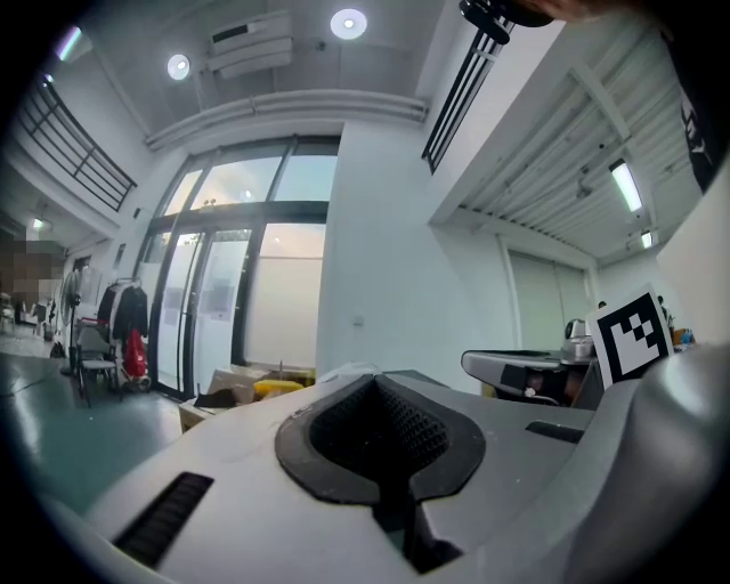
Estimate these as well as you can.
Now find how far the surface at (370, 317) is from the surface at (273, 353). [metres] Estimated: 1.12 m.
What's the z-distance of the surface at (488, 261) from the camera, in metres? Its depth is about 1.93 m.
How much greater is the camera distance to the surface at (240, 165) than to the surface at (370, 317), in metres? 0.56 m.
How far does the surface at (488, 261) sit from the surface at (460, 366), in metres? It's about 1.34 m.
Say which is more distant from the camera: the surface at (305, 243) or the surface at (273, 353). The surface at (305, 243) is further away.
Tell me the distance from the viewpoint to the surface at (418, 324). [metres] Somewhere near 1.62 m.
